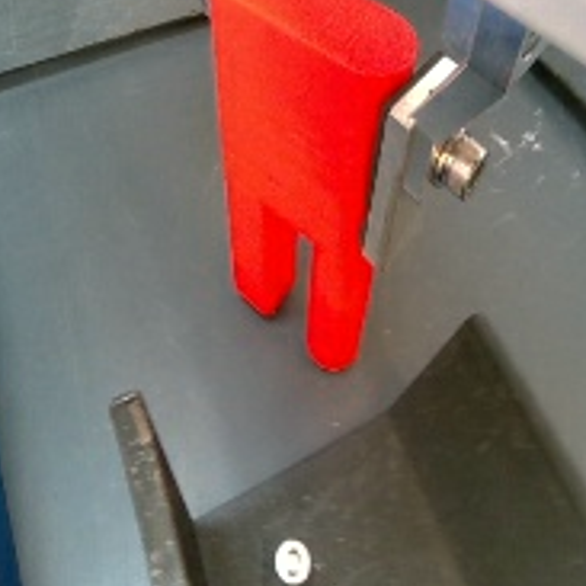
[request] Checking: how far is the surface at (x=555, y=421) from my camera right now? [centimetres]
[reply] Approx. 18cm.
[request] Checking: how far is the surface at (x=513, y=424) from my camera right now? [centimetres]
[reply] Approx. 15cm.
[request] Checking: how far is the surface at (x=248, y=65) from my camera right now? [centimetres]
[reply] Approx. 13cm.
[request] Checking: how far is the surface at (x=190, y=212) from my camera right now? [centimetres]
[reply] Approx. 23cm.
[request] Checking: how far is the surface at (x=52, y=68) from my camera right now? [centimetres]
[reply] Approx. 27cm.
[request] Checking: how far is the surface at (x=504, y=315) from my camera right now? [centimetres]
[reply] Approx. 20cm.
